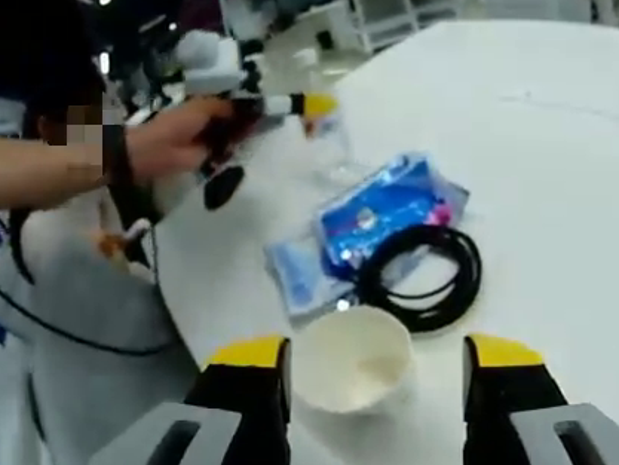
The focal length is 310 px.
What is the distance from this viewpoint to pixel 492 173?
1.021 ft

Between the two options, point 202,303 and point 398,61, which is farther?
point 398,61

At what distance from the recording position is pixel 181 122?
0.947 feet

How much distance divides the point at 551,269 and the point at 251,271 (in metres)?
0.321

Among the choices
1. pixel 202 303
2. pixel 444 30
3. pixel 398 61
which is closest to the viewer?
pixel 202 303

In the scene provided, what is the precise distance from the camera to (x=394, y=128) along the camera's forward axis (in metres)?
0.468

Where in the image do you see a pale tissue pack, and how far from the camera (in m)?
(293, 265), 0.329 m

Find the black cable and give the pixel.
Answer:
(420, 275)

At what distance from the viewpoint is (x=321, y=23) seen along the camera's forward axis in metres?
3.857

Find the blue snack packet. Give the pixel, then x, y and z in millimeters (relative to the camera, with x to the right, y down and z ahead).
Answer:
[374,214], at (66, -18, 315)

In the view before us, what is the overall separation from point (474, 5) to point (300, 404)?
9.778ft

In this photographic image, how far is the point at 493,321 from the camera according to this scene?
208 mm

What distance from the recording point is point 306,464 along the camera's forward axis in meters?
0.196

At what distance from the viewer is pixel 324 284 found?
1.002 feet

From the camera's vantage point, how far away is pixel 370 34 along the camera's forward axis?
2078 mm

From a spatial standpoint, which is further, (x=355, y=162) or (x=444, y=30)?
(x=444, y=30)

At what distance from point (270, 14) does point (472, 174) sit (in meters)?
4.824

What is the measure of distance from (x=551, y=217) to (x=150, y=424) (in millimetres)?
326

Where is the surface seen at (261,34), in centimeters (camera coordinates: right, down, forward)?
(-85.5, -297.0, 410.9)

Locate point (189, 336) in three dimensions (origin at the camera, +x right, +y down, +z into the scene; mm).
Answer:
(-148, 126, 346)

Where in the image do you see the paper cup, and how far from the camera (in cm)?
(349, 363), 24.2 cm
